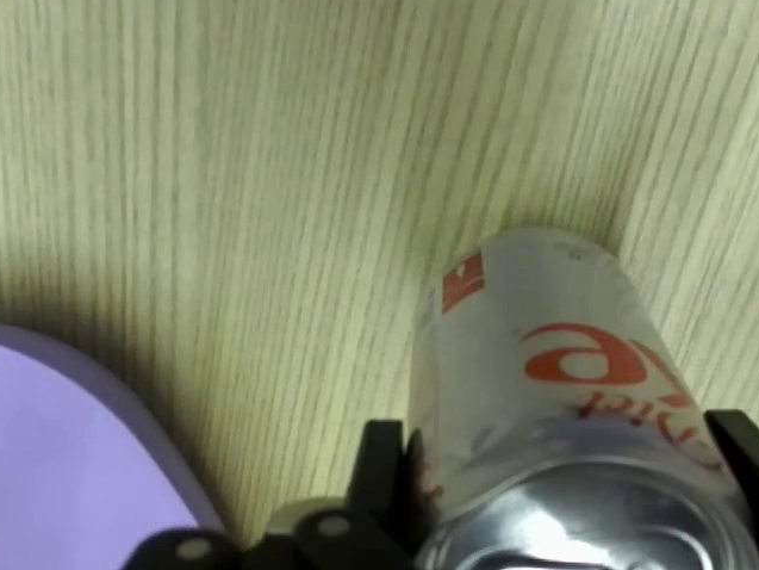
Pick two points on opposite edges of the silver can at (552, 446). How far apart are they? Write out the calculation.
Physical size ≈ 4.8 cm
Edges: (419, 456), (711, 435)
Size in pixels = √((711 - 419)² + (456 - 435)²) = 293 px
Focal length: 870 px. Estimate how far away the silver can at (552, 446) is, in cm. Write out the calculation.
Distance from the camera = focal length · physical size / size in pixels = 870 · 4.8 / 293 = 14.3 cm
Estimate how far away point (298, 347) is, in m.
0.259
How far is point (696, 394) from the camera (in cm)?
25.2
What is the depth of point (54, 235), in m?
0.249
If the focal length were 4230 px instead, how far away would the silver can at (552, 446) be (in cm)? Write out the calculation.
Distance from the camera = focal length · physical size / size in pixels = 4230 · 4.8 / 293 = 69.3 cm
